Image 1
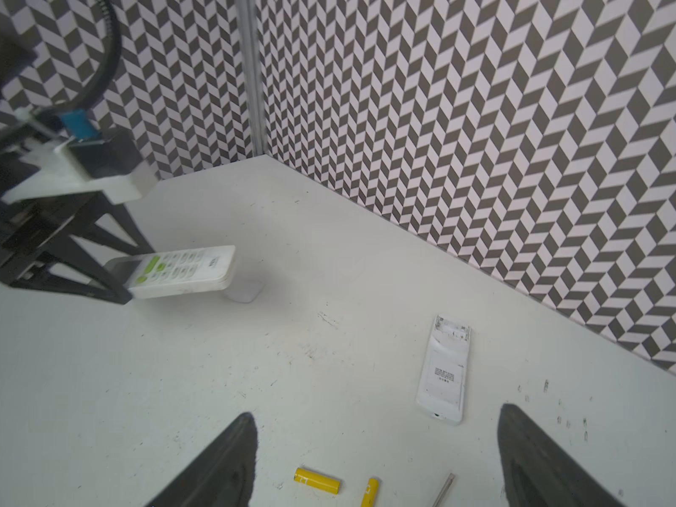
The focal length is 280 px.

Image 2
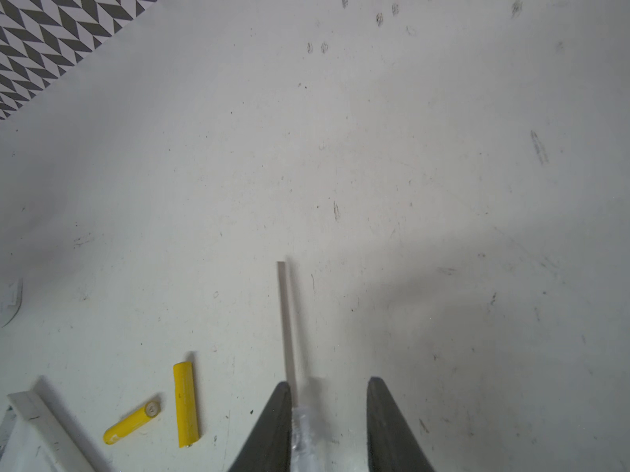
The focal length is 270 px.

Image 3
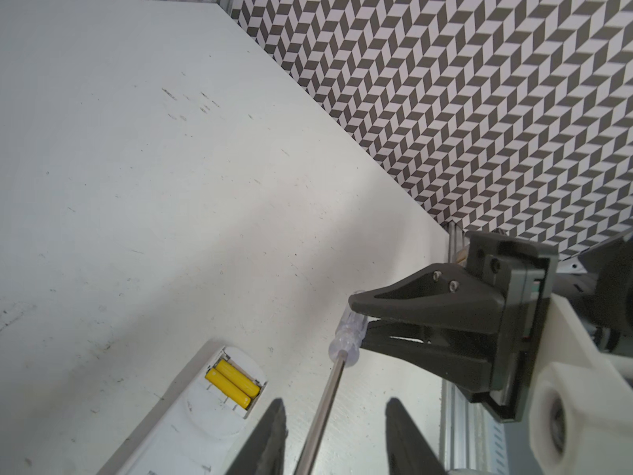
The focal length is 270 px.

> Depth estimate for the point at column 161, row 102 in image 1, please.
around 26.0 inches
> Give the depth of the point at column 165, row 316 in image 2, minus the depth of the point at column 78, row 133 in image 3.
-4.1 inches
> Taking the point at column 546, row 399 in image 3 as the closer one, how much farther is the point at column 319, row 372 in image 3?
around 7.9 inches
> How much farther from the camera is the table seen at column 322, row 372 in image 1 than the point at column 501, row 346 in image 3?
8.6 inches
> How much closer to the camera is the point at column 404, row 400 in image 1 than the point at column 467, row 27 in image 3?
7.7 inches
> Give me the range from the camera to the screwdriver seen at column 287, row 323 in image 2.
around 5.7 inches
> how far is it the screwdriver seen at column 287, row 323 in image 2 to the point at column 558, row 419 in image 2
around 4.6 inches
